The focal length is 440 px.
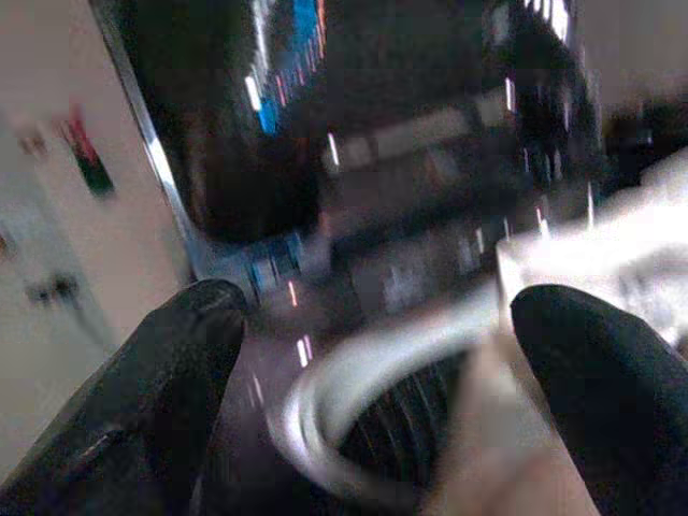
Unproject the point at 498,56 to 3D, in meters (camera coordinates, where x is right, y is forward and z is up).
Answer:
(0.159, 0.460, 0.211)

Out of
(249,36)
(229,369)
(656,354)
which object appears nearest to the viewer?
(656,354)

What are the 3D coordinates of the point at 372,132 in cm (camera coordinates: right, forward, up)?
(2.5, 43.7, 12.3)

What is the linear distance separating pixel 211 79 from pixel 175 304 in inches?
14.91

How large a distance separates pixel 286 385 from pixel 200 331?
400 millimetres

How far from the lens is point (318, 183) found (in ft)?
1.413

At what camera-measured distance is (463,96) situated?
1.500ft

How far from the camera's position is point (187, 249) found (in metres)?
0.415

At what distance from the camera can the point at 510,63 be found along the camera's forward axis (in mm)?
464

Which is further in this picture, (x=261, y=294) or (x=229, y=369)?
(x=261, y=294)

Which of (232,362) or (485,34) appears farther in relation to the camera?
(485,34)

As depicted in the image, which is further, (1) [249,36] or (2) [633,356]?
(1) [249,36]

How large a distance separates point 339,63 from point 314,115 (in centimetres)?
5.6

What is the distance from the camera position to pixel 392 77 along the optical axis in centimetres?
43.5

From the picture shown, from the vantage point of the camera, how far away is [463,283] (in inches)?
18.66

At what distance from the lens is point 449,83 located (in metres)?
0.451

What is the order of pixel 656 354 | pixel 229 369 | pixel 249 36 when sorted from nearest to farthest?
pixel 656 354 → pixel 229 369 → pixel 249 36

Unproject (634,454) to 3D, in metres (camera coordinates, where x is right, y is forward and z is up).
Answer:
(0.044, 0.066, -0.030)

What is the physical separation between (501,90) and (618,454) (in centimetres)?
46.4

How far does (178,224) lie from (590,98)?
1.514ft

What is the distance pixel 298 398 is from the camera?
16.68 inches

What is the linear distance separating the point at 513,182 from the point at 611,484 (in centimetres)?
44.8

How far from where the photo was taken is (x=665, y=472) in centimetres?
6.2
